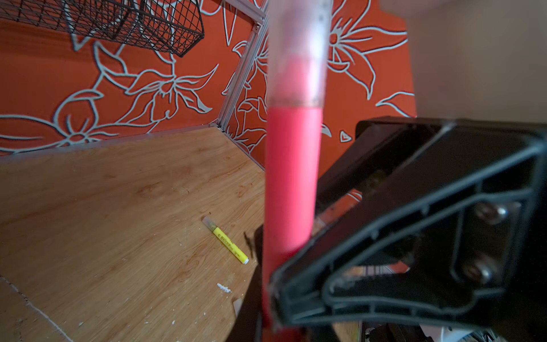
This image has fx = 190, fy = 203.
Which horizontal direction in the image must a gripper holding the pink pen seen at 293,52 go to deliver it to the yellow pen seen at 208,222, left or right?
left
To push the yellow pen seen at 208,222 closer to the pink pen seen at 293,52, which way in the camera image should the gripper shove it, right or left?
right
